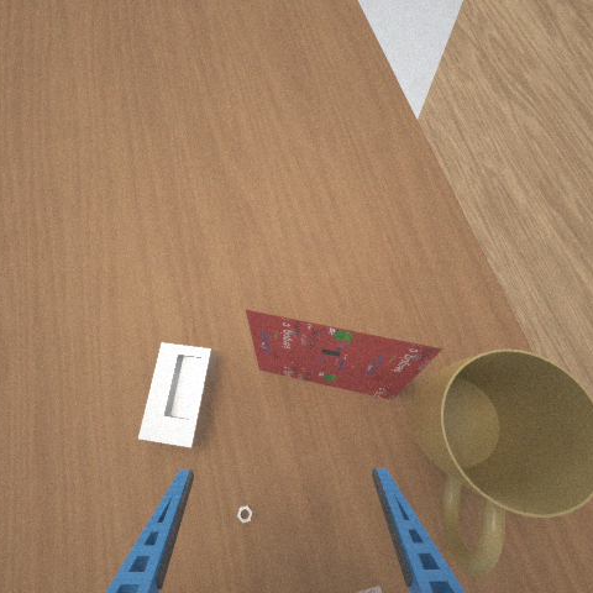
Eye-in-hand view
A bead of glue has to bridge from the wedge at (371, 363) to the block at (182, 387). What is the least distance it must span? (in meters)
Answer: 0.04 meters
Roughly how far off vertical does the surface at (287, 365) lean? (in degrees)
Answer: 14 deg
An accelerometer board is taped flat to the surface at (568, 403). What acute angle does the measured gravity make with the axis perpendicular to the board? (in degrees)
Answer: 89 deg
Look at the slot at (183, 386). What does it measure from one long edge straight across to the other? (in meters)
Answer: 0.02 meters
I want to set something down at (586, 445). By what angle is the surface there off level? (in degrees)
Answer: 89 deg
